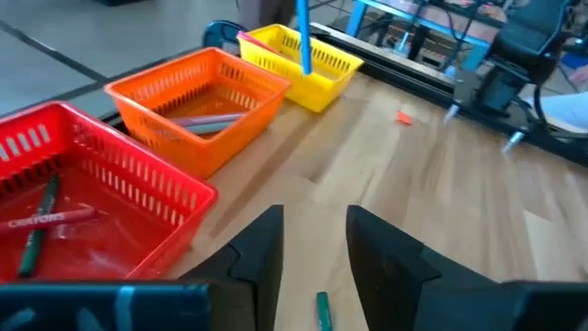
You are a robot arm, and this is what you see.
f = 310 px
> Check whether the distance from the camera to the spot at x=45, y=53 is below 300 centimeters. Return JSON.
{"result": true}
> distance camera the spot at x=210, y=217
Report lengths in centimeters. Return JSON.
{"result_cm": 25}
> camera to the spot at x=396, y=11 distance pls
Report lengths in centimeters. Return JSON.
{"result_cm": 138}
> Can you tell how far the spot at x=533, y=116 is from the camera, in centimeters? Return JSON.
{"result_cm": 51}
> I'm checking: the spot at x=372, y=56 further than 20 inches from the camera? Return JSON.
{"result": true}
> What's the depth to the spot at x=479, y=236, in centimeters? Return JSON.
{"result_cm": 31}
